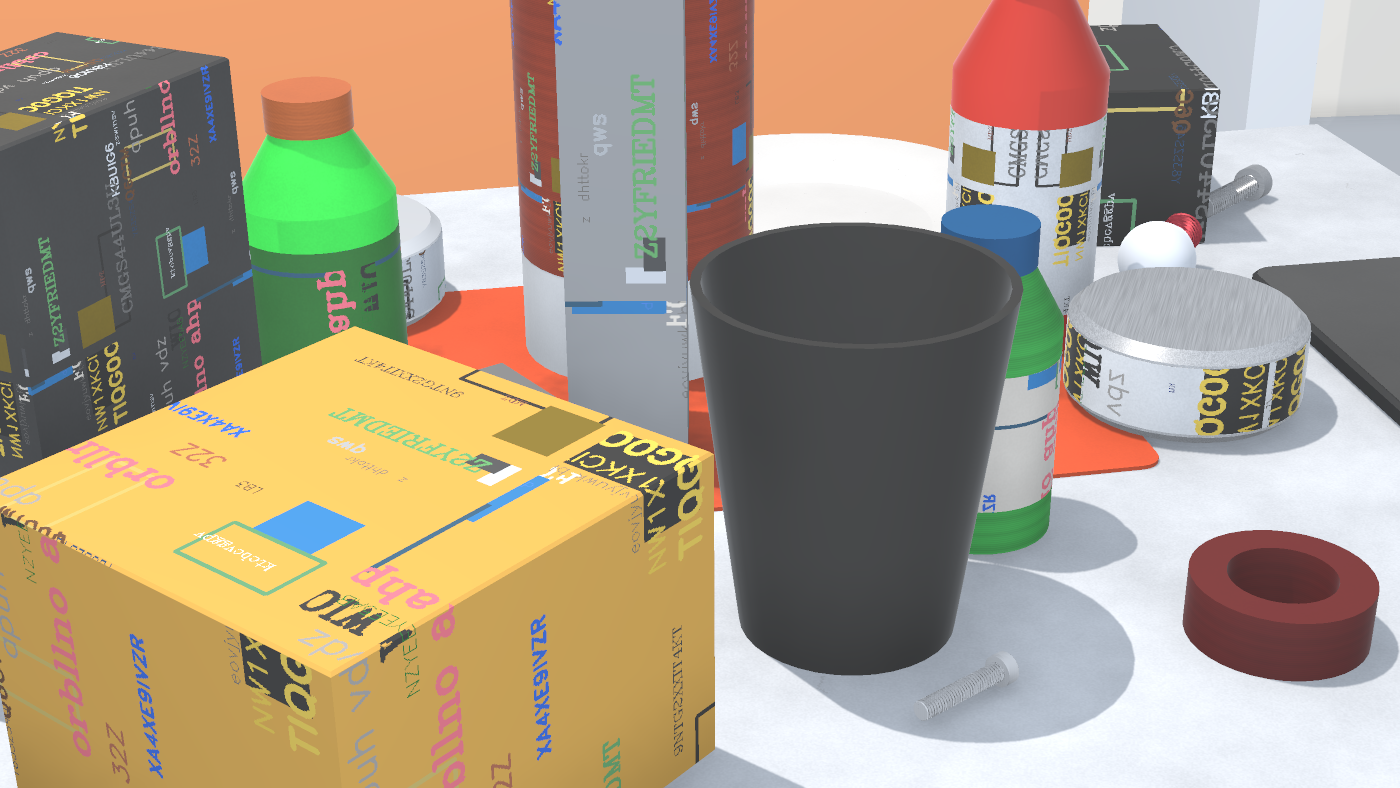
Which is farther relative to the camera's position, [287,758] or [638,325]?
[638,325]

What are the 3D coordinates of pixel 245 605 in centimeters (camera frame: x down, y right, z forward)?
(4.6, -9.9, 44.7)

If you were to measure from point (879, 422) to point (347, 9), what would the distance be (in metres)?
0.787

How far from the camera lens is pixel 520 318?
814mm

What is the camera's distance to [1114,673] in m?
0.584

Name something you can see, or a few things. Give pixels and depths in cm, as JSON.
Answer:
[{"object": "bulb", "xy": [1161, 244], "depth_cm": 81.4}, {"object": "bolt", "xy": [1241, 189], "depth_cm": 91.9}]

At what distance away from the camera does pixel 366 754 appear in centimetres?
43.7

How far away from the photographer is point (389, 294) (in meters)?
0.706

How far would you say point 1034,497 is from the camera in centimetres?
64.0

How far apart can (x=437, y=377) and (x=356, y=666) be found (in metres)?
0.139

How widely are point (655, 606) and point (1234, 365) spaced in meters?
0.274

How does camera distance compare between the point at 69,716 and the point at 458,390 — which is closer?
the point at 69,716

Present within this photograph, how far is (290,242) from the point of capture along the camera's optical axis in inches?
26.86

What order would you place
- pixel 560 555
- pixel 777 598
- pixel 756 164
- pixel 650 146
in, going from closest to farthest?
pixel 560 555 < pixel 777 598 < pixel 650 146 < pixel 756 164

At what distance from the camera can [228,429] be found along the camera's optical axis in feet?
1.722

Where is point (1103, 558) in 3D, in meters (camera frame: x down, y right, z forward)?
(0.052, 0.127, 0.643)

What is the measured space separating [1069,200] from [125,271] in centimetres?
35.7

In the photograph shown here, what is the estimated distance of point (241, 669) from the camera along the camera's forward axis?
1.453ft
